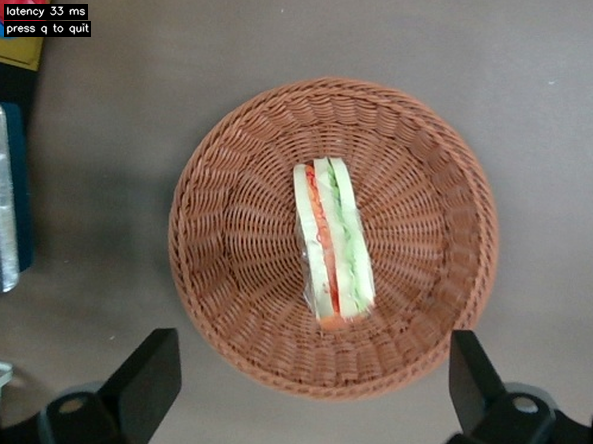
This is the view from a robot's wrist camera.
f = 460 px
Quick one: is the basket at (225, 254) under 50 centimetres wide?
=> Yes.
